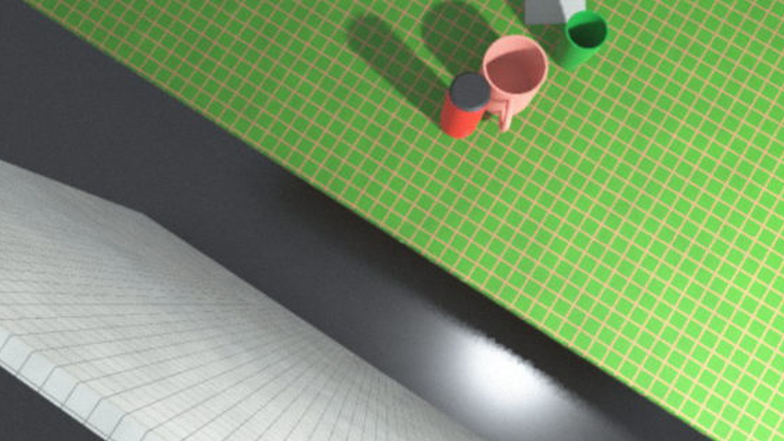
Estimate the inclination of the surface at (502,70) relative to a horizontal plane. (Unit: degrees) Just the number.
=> 1
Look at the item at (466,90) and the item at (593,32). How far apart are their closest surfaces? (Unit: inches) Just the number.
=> 5.3
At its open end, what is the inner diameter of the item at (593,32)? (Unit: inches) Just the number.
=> 2.0
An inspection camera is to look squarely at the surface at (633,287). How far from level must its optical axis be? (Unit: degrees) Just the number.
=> 90
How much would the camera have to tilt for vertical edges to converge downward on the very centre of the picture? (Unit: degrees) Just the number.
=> 8
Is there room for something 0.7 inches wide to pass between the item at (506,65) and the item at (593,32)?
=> Yes
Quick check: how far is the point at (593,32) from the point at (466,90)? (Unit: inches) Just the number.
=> 9.2
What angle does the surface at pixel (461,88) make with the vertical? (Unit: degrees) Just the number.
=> 89
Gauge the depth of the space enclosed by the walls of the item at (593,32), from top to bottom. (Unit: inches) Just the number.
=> 3.4
